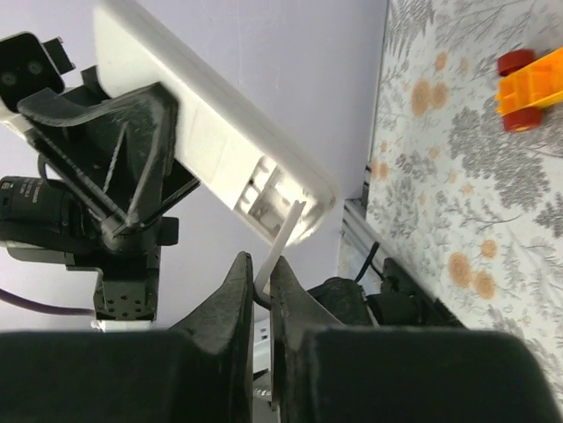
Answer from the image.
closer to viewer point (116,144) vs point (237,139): point (237,139)
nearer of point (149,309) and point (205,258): point (149,309)
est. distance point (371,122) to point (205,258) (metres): 0.42
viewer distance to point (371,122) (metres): 0.70
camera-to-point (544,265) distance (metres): 0.32
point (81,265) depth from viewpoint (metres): 0.31
